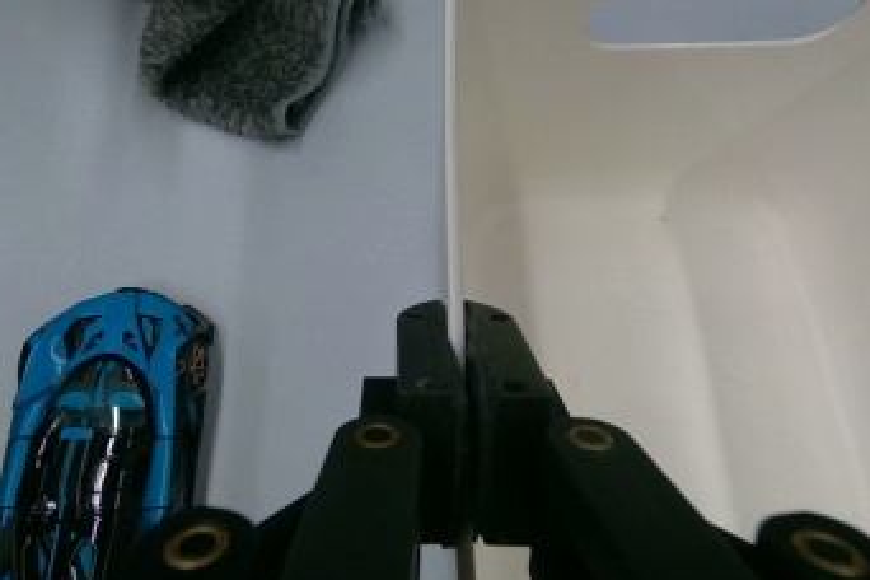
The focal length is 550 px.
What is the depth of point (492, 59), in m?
0.20
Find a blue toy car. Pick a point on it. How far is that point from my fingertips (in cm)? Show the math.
Where the fingertips would meet: at (439, 347), depth ≈ 11.2 cm
Blue toy car: at (113, 362), depth ≈ 21.0 cm
Ahead = object depth - fingertip depth = 21.0 - 11.2 = 9.8 cm
Right of the fingertips ≈ -11.6 cm
Down from the fingertips ≈ 1.3 cm
Distance = sqrt(ahead^2 + right^2 + down^2) = sqrt(9.8^2 + (-11.6)^2 + 1.3^2) = 15.2 cm
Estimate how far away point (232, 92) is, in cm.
26.2
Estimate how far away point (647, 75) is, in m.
0.21
